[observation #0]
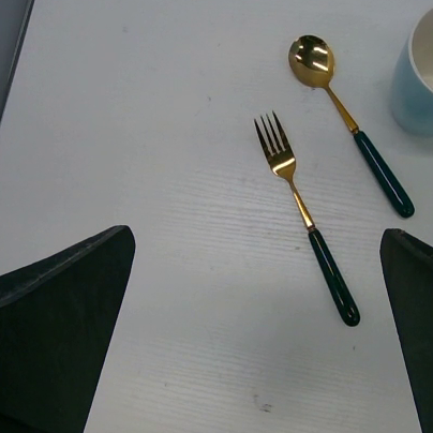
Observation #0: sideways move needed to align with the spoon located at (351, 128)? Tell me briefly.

That's 0.075 meters right.

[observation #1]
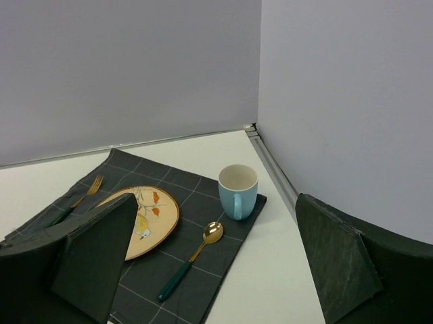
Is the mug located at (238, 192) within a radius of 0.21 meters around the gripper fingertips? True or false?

False.

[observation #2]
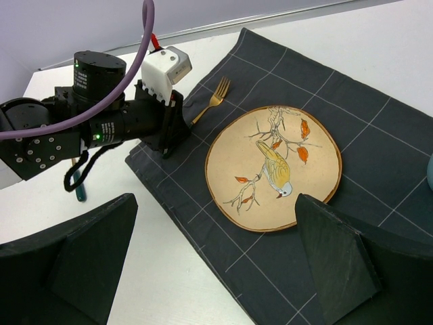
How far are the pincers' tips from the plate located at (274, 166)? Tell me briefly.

Looks like 0.275 meters.

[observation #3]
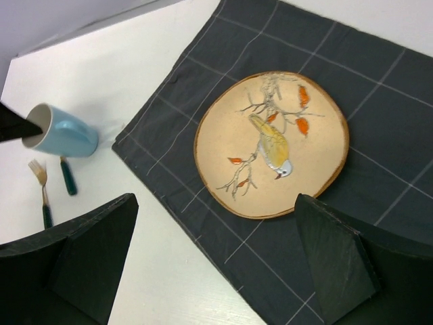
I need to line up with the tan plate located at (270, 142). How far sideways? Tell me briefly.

0.075 meters right, approximately.

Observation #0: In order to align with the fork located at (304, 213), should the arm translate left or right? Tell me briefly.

My answer: right.

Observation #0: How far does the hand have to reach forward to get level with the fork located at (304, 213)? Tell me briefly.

The fork located at (304, 213) is 0.130 meters ahead.

